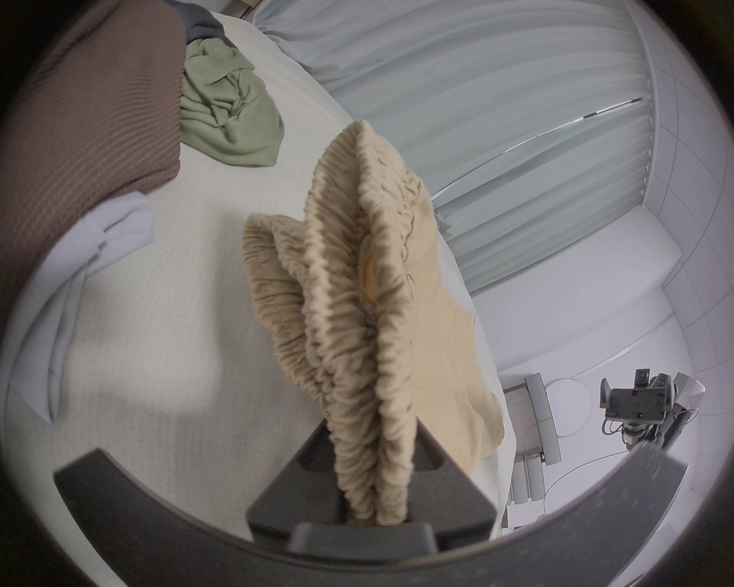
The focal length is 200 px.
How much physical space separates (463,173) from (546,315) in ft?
5.437

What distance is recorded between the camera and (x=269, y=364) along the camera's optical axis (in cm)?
7.9

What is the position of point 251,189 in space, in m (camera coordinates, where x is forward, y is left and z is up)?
(0.107, 0.074, 0.067)

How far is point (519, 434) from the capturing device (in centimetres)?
164.4

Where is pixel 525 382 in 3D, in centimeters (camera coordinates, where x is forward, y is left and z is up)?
(173.2, -178.0, -99.6)

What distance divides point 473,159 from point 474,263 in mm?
963

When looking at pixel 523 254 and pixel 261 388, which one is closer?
pixel 261 388

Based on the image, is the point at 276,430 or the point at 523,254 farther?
the point at 523,254

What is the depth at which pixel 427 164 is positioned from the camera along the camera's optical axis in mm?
1009

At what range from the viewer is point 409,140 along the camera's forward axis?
0.899 meters

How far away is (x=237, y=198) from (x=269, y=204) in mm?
23

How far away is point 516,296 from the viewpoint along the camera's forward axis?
70.29 inches

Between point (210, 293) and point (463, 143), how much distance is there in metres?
1.324

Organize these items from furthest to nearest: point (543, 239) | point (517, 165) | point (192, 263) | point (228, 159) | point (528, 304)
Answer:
point (528, 304) → point (543, 239) → point (517, 165) → point (228, 159) → point (192, 263)

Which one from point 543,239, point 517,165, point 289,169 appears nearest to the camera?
point 289,169

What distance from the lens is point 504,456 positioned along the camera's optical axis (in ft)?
1.273

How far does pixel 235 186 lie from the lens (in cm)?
9.8

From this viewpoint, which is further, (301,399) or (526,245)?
(526,245)

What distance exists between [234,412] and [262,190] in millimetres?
129

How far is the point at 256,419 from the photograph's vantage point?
0.209 ft

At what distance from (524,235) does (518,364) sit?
1.331 m

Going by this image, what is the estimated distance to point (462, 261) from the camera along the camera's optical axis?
5.519ft

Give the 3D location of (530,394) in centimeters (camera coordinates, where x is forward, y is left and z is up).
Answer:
(160.0, -175.7, -107.7)
